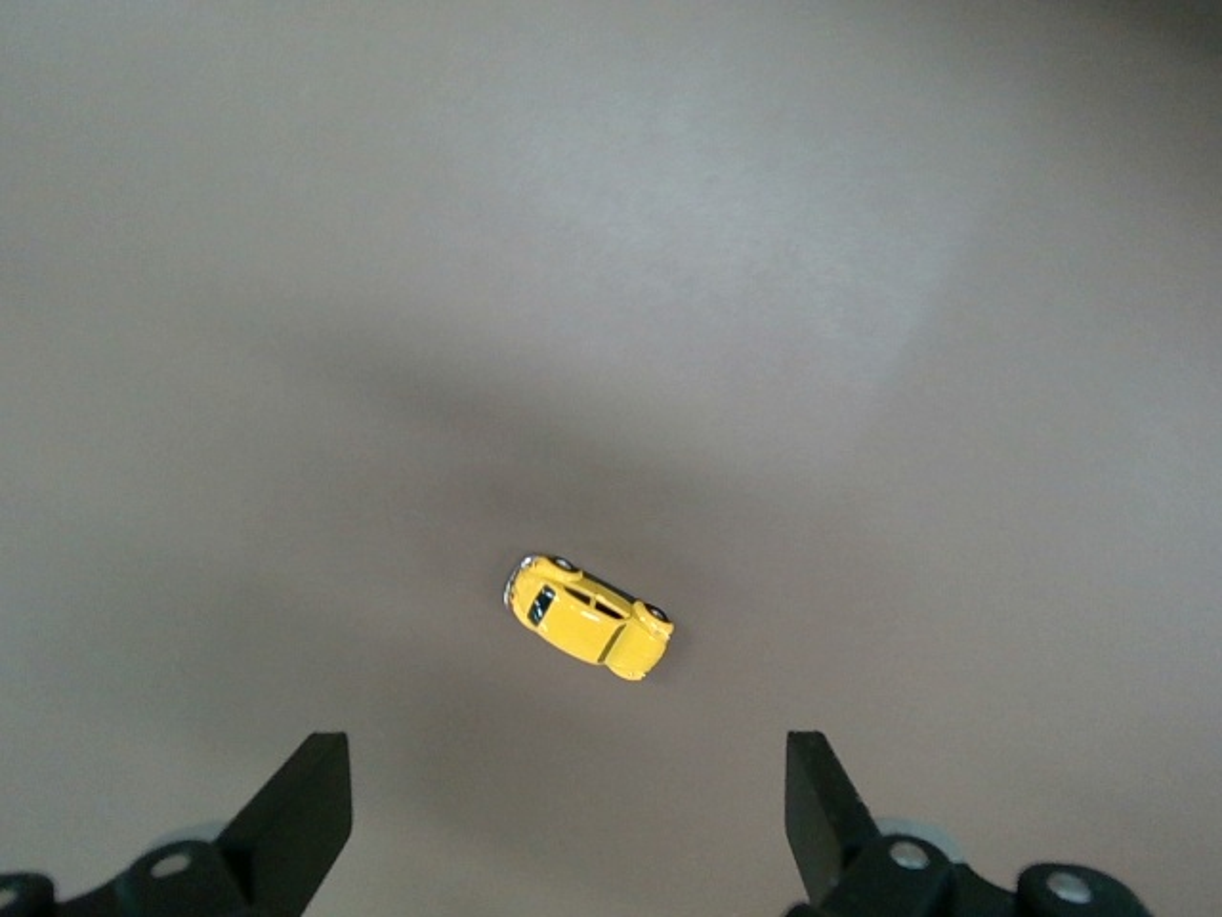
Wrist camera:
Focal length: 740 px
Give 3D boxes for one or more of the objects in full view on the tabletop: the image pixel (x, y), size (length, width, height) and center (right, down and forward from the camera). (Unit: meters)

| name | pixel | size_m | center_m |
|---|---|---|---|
| yellow toy car | [583, 616] | [0.105, 0.045, 0.038] | [-0.015, 0.097, 0.466] |

